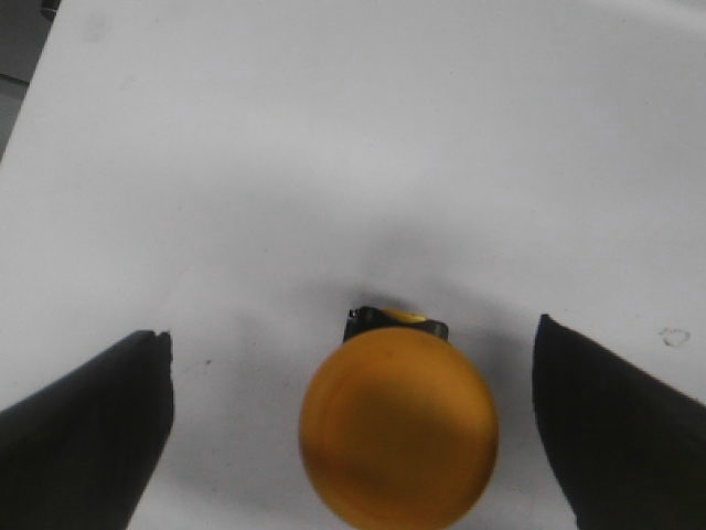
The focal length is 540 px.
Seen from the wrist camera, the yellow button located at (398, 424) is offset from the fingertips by 1 centimetre right.
